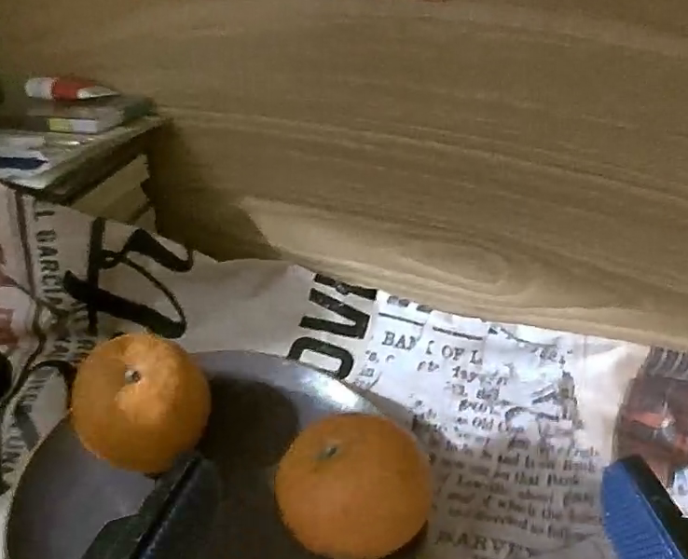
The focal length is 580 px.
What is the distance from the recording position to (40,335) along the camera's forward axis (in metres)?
0.339

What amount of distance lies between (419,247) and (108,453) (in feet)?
0.674

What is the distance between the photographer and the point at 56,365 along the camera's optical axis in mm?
332

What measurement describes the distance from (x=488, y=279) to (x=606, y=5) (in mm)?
170

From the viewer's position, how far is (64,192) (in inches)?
12.18

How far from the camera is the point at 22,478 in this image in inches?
9.41

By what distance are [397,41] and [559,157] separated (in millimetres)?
102

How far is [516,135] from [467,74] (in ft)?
0.130

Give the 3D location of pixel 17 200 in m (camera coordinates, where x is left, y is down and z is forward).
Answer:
(0.187, -0.047, 0.289)

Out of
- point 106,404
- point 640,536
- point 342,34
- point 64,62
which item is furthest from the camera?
point 64,62

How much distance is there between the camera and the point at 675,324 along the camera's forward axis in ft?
0.945

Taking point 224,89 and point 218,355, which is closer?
point 218,355

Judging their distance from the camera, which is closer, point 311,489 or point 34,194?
point 311,489

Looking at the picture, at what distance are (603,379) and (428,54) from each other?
0.207m

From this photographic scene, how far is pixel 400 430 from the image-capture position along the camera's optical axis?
0.731 feet

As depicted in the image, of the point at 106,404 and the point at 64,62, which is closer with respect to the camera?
the point at 106,404

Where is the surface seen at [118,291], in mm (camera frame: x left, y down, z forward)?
(140, 6, 338)

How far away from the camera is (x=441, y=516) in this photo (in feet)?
0.827

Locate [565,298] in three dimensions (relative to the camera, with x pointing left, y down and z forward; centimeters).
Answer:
(-12.6, 1.0, 31.2)

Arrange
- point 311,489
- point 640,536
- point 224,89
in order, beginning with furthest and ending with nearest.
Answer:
1. point 224,89
2. point 311,489
3. point 640,536

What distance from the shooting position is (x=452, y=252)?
32.9cm

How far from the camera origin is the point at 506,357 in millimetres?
334

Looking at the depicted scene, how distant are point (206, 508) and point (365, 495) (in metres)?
0.108
